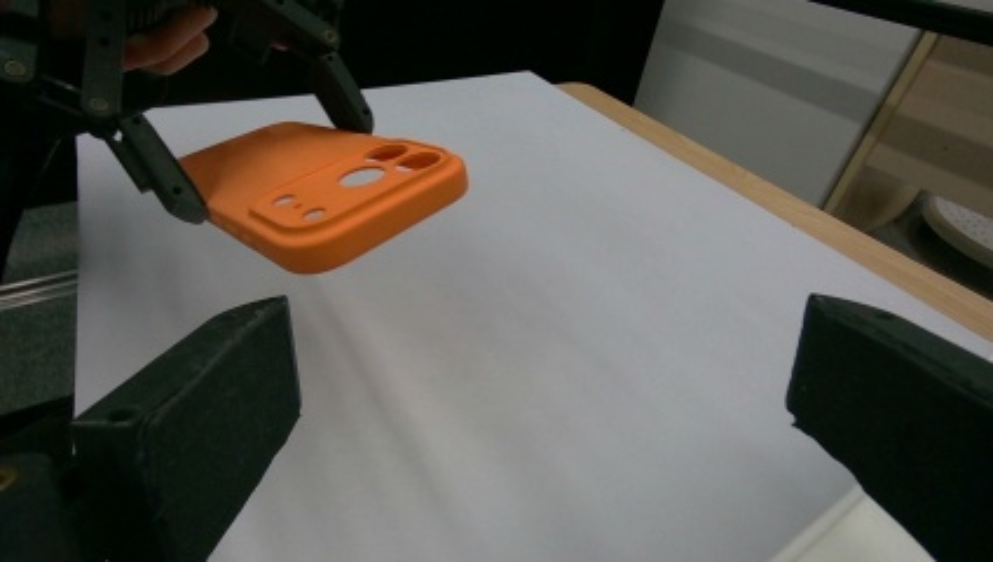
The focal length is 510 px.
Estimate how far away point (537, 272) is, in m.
0.351
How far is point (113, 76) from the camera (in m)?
0.174
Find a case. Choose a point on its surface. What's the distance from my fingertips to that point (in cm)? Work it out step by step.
Where the fingertips would meet: pixel (536, 310), depth ~ 11.2 cm
Case: pixel (340, 195), depth ~ 16.8 cm
Forward = object depth - fingertip depth = 16.8 - 11.2 = 5.6 cm
Right of the fingertips ~ -6.0 cm
Down from the fingertips ~ -3.5 cm
Straight-line distance = sqrt(forward**2 + right**2 + down**2) = sqrt(5.6**2 + (-6.0)**2 + (-3.5)**2) = 8.9 cm
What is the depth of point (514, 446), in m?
0.244
